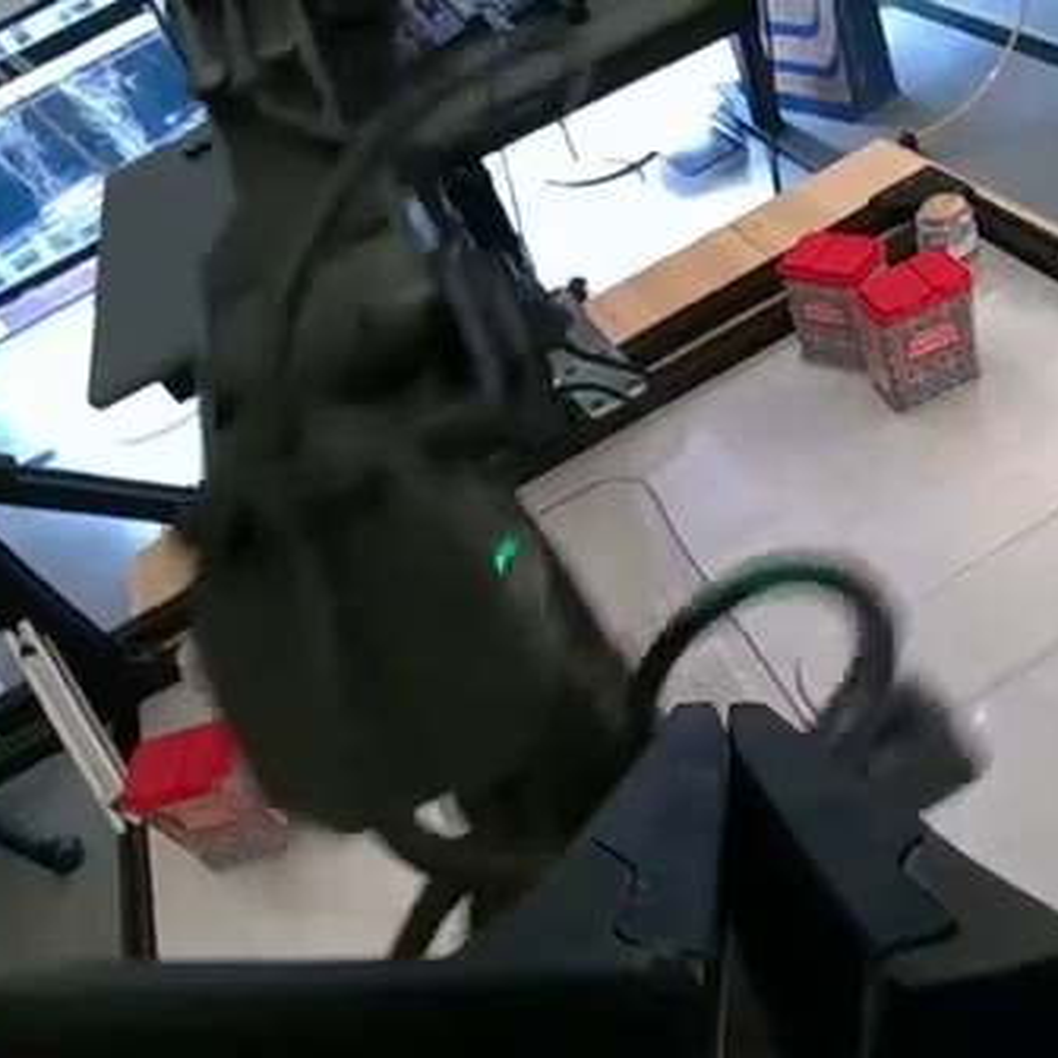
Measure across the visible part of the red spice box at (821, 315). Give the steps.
Real size ≈ 9.0 cm
Edges: (813, 361), (837, 234)
Size in pixels = sqrt((837 - 813)^2 + (361 - 234)^2) = 129 px
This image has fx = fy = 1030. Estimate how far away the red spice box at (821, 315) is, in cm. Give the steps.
Distance = focal length * real size / size in pixels = 1030 * 9.0 / 129 = 71.9 cm
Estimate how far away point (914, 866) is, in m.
0.069
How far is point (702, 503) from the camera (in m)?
0.698
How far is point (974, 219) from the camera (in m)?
0.726
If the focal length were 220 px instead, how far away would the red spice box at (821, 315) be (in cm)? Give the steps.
Distance = focal length * real size / size in pixels = 220 * 9.0 / 129 = 15.3 cm
